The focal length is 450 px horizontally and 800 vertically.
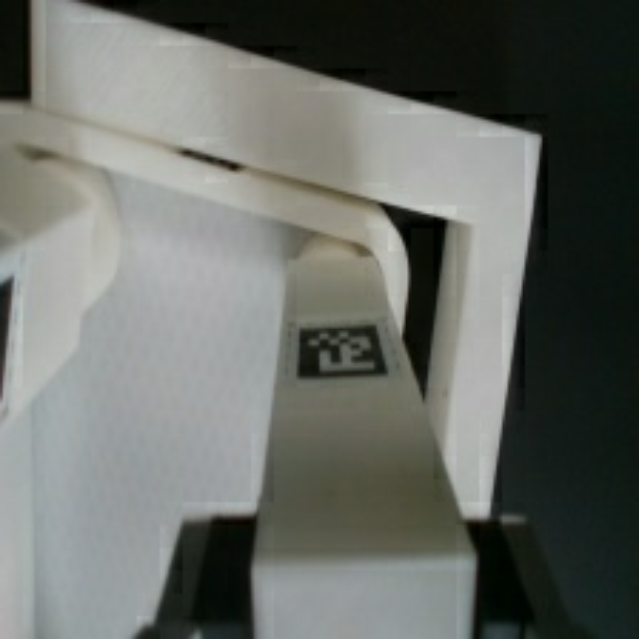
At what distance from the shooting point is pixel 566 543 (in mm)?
208

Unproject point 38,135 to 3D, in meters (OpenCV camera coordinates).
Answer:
(-0.096, -0.034, 0.151)

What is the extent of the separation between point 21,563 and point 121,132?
0.125m

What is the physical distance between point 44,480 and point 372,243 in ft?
0.512

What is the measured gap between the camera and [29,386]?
13.3cm

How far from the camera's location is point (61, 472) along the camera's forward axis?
0.652ft

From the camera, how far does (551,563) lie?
0.210 meters

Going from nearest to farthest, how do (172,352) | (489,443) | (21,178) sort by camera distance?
(21,178) < (489,443) < (172,352)

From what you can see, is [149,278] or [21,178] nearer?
[21,178]

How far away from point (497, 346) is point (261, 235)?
9.5 centimetres

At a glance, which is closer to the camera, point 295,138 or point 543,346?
point 295,138

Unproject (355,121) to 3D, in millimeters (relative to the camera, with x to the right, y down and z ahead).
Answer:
(11, -37, 153)

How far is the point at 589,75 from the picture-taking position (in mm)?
177

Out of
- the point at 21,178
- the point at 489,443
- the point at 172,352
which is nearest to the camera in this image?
the point at 21,178

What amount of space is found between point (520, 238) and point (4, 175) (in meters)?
0.167

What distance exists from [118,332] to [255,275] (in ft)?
0.194

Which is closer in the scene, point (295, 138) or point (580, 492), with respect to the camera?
point (295, 138)

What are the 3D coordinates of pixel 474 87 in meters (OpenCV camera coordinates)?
(0.059, -0.050, 0.177)

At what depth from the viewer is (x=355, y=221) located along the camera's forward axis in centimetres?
16.1

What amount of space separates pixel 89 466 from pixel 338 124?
13.8 centimetres

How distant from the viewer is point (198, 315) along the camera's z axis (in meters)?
0.189

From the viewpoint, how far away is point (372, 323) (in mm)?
111

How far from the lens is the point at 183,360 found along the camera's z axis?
0.192m
